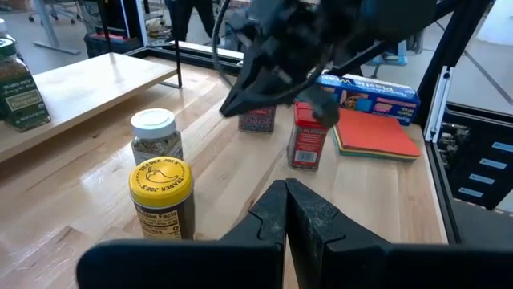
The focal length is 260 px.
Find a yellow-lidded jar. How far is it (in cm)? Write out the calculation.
Location: (161, 181)
Opposite edges: (131, 197), (193, 197)
Apparent size = 193 - 131 = 62 px
Real size ≈ 4.7 cm
Depth = focal length · real size / apparent size = 260 · 4.7 / 62 = 19.7 cm
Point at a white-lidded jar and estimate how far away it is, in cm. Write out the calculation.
Location: (157, 136)
Opposite edges: (134, 137), (180, 132)
Apparent size = √((180 - 134)² + (137 - 132)²) = 46 px
Real size ≈ 4.9 cm
Depth = focal length · real size / apparent size = 260 · 4.9 / 46 = 27.7 cm
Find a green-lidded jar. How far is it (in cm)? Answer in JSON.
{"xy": [24, 111], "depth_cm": 33.4}
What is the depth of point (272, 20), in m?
0.238
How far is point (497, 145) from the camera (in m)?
0.545
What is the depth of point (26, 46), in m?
3.137
